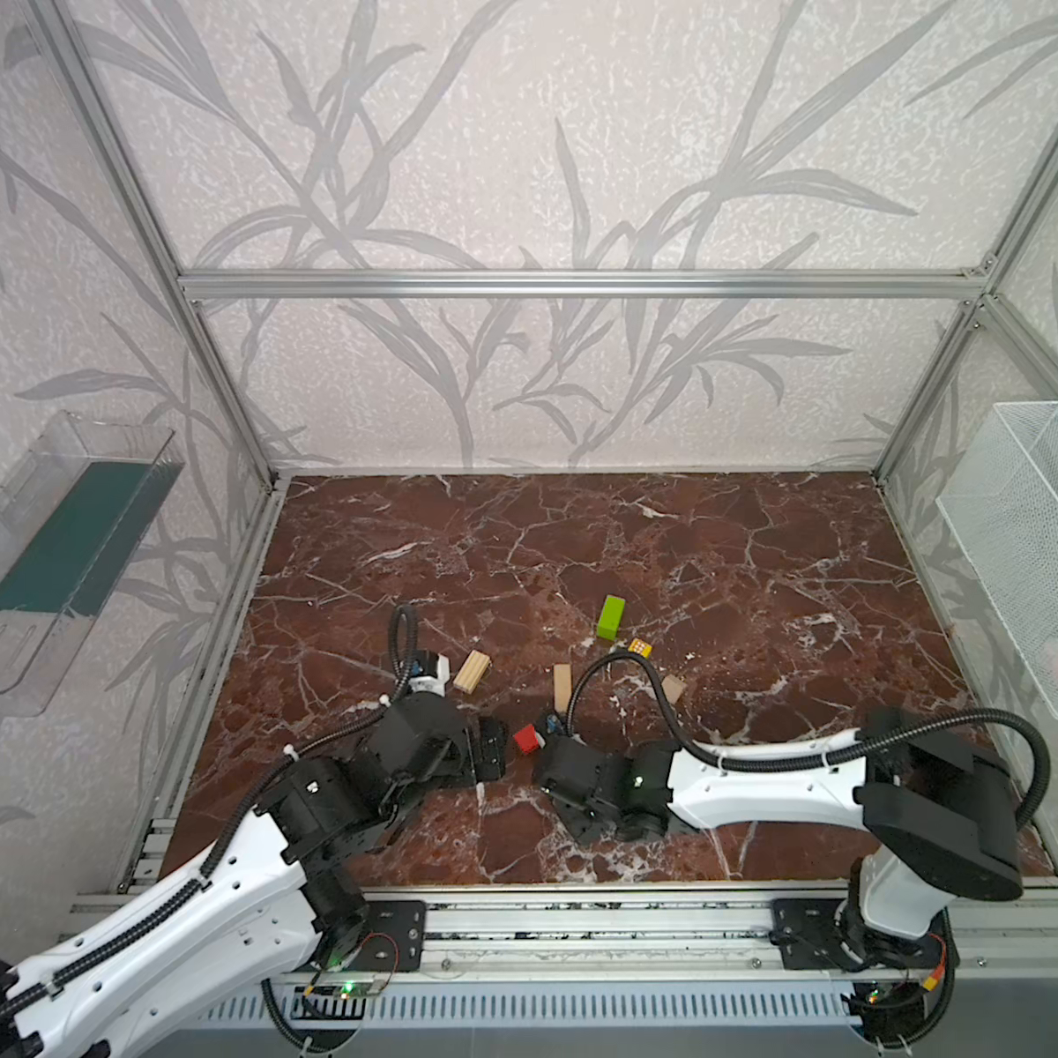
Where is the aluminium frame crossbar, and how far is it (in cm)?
(195, 284), 95.7 cm
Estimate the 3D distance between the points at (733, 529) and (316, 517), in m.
0.754
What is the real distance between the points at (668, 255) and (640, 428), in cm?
33.1
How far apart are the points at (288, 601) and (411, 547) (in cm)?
21.7
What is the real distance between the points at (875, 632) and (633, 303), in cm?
64.4
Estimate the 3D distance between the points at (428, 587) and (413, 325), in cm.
42.6
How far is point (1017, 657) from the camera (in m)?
0.775
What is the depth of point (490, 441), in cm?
123.1
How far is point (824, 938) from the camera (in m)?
0.746
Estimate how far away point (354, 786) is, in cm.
55.5
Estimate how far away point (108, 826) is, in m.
0.840
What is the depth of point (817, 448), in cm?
125.4
